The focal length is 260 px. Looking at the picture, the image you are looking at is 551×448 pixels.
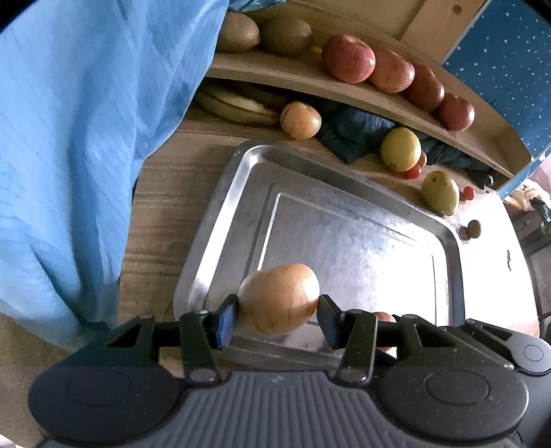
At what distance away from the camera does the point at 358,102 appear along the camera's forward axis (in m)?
0.258

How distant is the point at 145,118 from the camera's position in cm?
17.1

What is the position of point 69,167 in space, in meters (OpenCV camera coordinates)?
(-0.133, -0.044, 0.119)

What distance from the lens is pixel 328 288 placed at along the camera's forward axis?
0.701 ft

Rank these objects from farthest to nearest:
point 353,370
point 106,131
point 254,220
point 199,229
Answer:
point 254,220
point 199,229
point 106,131
point 353,370

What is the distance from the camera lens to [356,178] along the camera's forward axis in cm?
26.3

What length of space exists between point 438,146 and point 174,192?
39.1 cm

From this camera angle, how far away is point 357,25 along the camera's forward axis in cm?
24.2

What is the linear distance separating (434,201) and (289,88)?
0.226 metres

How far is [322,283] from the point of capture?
215 mm

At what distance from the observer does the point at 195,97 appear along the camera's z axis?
0.259 m

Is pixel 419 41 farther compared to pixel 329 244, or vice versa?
pixel 419 41

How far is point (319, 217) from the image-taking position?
0.797 feet

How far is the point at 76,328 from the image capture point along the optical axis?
0.162 m

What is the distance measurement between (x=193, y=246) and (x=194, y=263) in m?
0.013

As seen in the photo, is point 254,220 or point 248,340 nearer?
point 248,340

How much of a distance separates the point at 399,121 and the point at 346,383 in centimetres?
32.8

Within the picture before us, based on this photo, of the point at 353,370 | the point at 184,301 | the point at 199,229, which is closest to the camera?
the point at 353,370

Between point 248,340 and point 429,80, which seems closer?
point 248,340

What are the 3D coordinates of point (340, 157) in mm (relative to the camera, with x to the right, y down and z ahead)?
(77, -95, 291)

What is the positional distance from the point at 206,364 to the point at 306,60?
326 millimetres

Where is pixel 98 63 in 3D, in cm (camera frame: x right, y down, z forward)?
(-9.8, -9.5, 8.9)

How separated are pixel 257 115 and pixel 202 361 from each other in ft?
0.845
